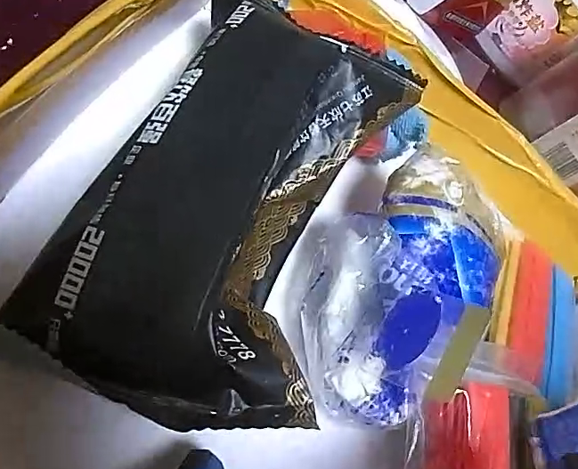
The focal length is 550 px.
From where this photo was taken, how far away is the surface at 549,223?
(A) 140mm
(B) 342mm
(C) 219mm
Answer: (C)
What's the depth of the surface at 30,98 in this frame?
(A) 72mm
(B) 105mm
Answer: (B)
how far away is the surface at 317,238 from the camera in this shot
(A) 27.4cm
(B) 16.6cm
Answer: (B)
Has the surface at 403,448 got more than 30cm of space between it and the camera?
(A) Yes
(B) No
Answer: (B)
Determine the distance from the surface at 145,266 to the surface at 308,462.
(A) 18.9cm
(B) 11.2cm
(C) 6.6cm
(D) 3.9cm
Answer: (C)
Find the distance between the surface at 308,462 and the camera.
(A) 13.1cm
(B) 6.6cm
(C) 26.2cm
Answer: (A)
